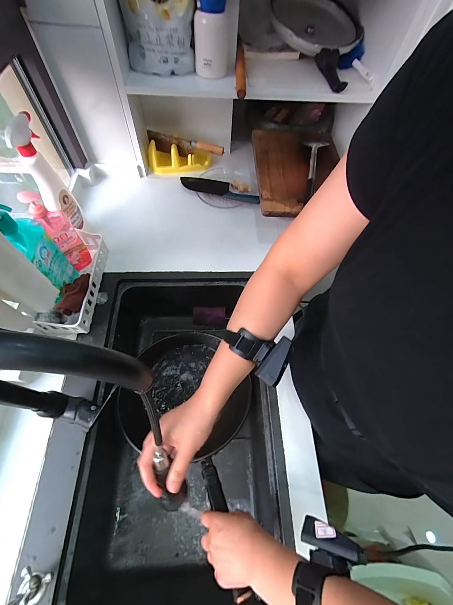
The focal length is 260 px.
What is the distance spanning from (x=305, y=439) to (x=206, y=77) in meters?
0.949

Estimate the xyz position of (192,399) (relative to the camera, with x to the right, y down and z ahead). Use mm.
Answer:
(-50, 139, 387)

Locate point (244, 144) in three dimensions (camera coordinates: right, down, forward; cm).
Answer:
(6.9, -63.0, 101.6)

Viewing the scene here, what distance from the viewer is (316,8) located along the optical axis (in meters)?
0.775

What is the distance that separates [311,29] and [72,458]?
1.313m

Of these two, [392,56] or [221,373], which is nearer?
[221,373]

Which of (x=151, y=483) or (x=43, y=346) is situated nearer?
(x=43, y=346)

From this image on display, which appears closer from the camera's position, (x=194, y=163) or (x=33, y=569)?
(x=33, y=569)

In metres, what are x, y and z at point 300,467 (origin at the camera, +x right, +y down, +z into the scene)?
(0.144, 0.320, 0.525)

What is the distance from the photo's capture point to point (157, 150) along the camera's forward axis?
34.99 inches

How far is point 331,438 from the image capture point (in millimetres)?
437

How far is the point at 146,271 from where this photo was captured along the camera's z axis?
0.716 metres

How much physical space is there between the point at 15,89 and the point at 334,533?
112.2 cm

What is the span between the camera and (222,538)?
1.348ft

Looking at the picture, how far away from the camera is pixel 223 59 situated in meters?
0.708

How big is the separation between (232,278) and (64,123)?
69.6 centimetres

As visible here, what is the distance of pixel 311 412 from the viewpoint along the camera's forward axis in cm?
46.4

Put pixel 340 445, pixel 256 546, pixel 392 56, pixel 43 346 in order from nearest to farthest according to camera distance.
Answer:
pixel 43 346 < pixel 256 546 < pixel 340 445 < pixel 392 56

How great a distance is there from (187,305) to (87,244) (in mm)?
326

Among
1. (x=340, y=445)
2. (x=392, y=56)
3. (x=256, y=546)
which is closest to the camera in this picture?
(x=256, y=546)

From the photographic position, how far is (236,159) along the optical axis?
3.336ft

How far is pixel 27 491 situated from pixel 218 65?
108.8 cm

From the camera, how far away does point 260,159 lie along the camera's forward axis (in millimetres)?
756
